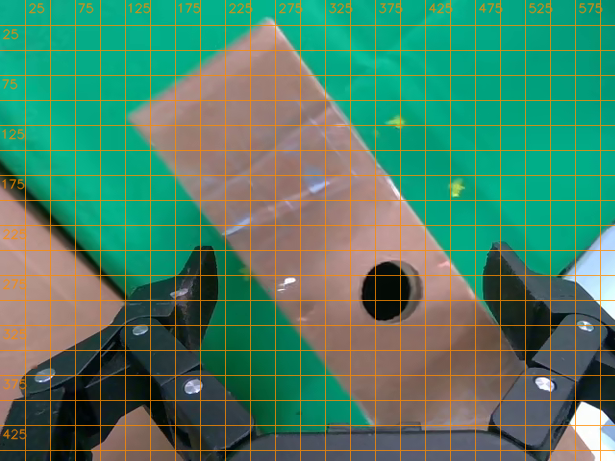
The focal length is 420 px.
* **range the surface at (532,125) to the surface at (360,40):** 17.5cm
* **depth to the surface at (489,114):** 37.0cm
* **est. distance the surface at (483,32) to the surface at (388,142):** 13.1cm
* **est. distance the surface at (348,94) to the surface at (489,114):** 13.0cm
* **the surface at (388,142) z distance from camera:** 36.2cm
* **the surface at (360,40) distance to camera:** 35.8cm
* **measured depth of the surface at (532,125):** 37.5cm
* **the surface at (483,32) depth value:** 36.4cm
